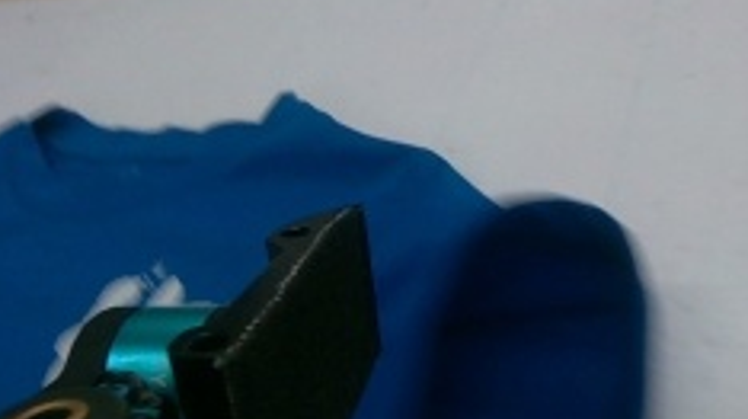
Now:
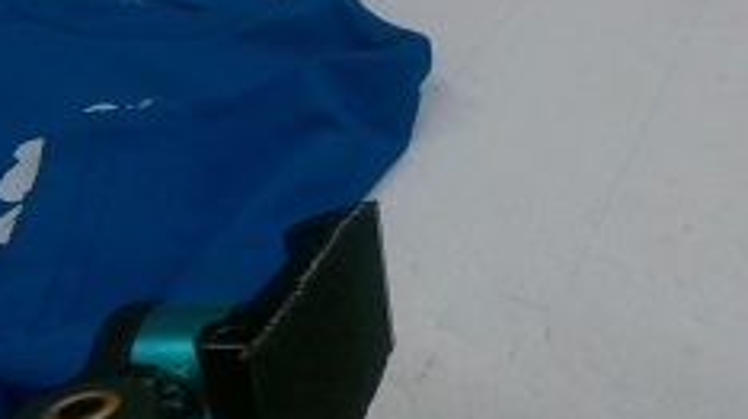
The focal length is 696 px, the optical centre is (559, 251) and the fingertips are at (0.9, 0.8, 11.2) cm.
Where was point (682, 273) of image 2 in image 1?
[685, 300]
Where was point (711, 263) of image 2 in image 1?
[712, 281]
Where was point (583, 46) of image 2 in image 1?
[549, 85]
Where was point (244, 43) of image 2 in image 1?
[235, 181]
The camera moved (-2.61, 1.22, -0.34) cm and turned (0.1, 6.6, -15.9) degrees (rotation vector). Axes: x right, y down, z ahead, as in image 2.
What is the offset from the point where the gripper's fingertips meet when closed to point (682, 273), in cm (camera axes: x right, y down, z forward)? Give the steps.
Same point in image 1: (685, 300)
Lens distortion: small
Corrected for the turn = (685, 300) rotated by (-0.1, -6.6, 15.9) degrees = (586, 322)
Disparity in x = 586 − 682 = -96 px
Pixels from centre = 586 − 559 = 27 px
Depth = (focal length × move right − pixels from centre × move ahead) ÷ disparity = (696 × (-2.61) − 27 × (-0.34)) ÷ (-96) = (-1816.56 − (-9.18)) ÷ (-96) = -1807.38 ÷ (-96) = 18.8 cm
Right of the camera = (x − centre x) × depth ÷ focal length = (682 − 559) × 18.8 ÷ 696 = 3.3 cm
Down from the camera = (y − centre y) × depth ÷ focal length = (273 − 251) × 18.8 ÷ 696 = 0.6 cm
From the fingertips = (right, down, depth) − fingertips = (3.3, 0.6, 18.8) − (0.9, 0.8, 11.2) = (2.4, -0.2, 7.6) cm
Would closing now pinch that exact spot? no
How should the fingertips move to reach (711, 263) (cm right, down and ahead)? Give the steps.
Same point in image 1: (712, 281)
Lens distortion: small
Corrected for the turn = (712, 281) rotated by (-0.1, -6.6, 15.9) degrees = (617, 311)
Disparity in x = 617 − 711 = -94 px
Pixels from centre = 617 − 559 = 58 px
Depth = (focal length × move right − pixels from centre × move ahead) ÷ disparity = (696 × (-2.61) − 58 × (-0.34)) ÷ (-94) = (-1816.56 − (-19.72)) ÷ (-94) = -1796.84 ÷ (-94) = 19.1 cm
Right of the camera = (x − centre x) × depth ÷ focal length = (711 − 559) × 19.1 ÷ 696 = 4.2 cm
Down from the camera = (y − centre y) × depth ÷ focal length = (263 − 251) × 19.1 ÷ 696 = 0.3 cm
From the fingertips = (right, down, depth) − fingertips = (4.2, 0.3, 19.1) − (0.9, 0.8, 11.2) = (3.3, -0.5, 7.9) cm
Would closing now pinch that exact spot? no
